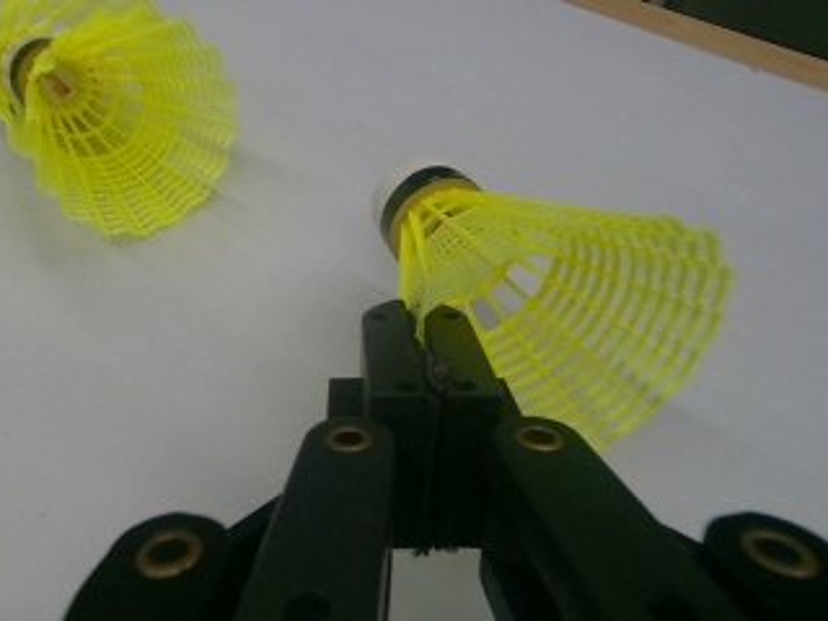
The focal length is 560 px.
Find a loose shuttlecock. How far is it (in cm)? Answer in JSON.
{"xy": [112, 109], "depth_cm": 18.6}
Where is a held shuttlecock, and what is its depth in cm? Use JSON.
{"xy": [552, 304], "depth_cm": 15.5}
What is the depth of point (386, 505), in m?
0.061
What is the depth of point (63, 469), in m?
0.132
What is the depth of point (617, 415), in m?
0.143
